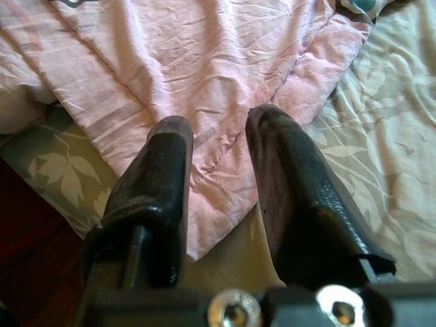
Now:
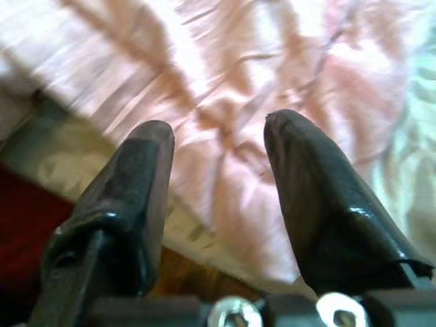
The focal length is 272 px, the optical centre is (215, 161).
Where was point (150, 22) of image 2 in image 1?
[144, 76]
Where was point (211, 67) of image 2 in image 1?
[179, 111]
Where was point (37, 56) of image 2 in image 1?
[62, 81]
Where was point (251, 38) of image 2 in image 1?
[206, 99]
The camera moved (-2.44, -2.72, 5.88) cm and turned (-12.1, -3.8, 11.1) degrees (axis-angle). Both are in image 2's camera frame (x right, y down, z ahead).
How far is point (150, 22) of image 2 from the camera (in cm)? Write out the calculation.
Match in image 1: (144, 76)
Lens distortion: small
With the camera's turn undone = (144, 76) rotated by (12.1, 3.8, -11.1) degrees = (136, 25)
Shift in x = 136 − 150 = -14 px
Pixels from centre = 136 − 215 = -79 px
Depth = (focal length × move right − pixels from centre × move ahead) ÷ shift = (272 × (-2.44) − (-79) × 5.88) ÷ (-14) = (-663.68 − (-464.52)) ÷ (-14) = -199.16 ÷ (-14) = 14.2 cm
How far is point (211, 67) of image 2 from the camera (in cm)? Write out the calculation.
Match in image 1: (179, 111)
Lens distortion: small
With the camera's turn undone = (179, 111) rotated by (12.1, 3.8, -11.1) degrees = (180, 56)
Shift in x = 180 − 211 = -31 px
Pixels from centre = 180 − 215 = -35 px
Depth = (focal length × move right − pixels from centre × move ahead) ÷ shift = (272 × (-2.44) − (-35) × 5.88) ÷ (-31) = (-663.68 − (-205.8)) ÷ (-31) = -457.88 ÷ (-31) = 14.8 cm
